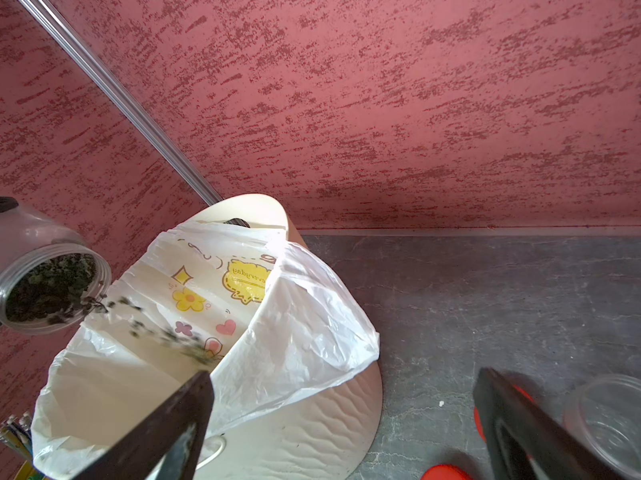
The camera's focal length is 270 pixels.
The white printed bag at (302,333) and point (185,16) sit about 21 in from each other.
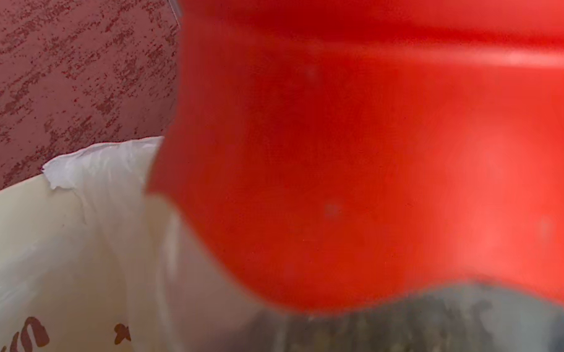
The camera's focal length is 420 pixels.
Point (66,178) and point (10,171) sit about 15 in from each other.
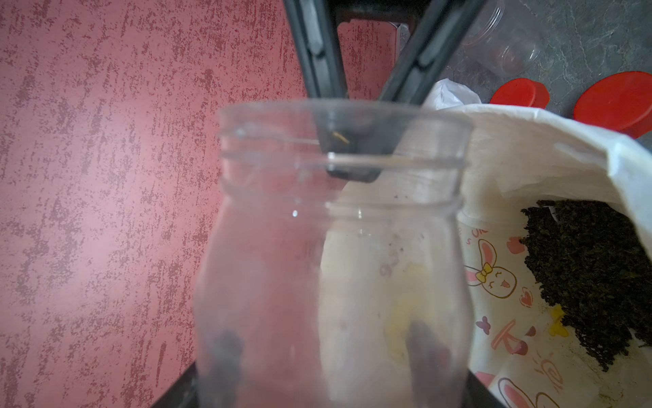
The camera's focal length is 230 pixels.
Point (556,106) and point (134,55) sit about 26 in from each other.
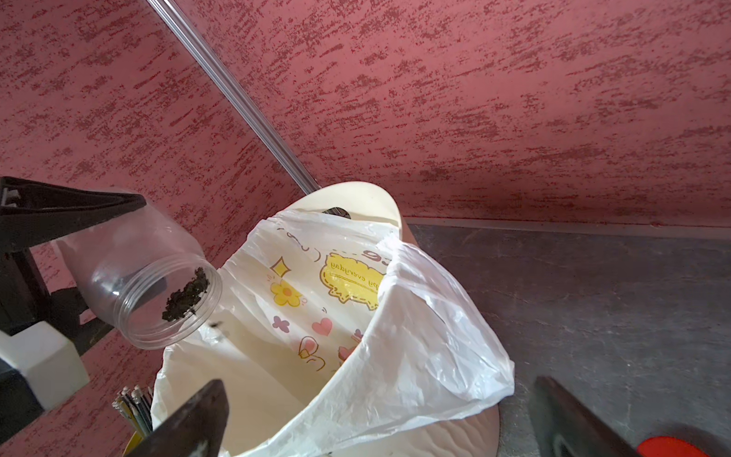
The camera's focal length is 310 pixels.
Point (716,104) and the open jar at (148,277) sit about 21 in from each other.
